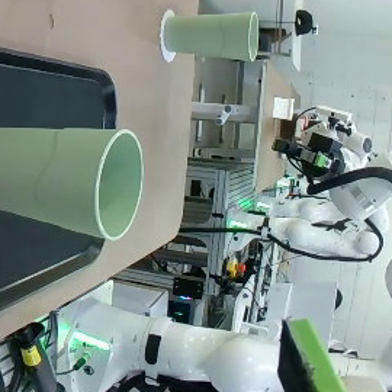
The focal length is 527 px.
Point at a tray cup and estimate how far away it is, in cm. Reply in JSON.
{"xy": [44, 179], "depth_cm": 38.4}
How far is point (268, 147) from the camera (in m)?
2.438
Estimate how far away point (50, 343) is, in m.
0.916
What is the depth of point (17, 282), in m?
0.564
